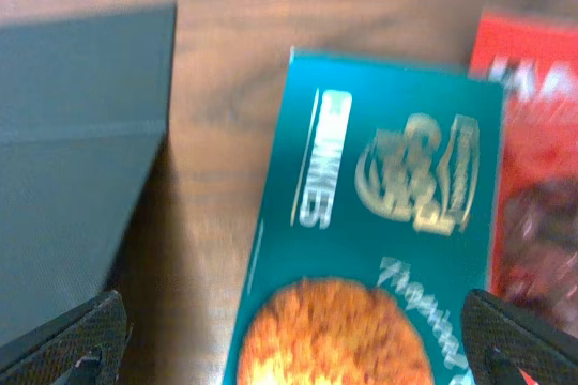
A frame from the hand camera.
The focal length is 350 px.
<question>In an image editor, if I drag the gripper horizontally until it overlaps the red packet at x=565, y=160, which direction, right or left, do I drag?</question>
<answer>right</answer>
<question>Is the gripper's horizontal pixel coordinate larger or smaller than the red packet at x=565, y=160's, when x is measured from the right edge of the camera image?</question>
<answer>larger</answer>
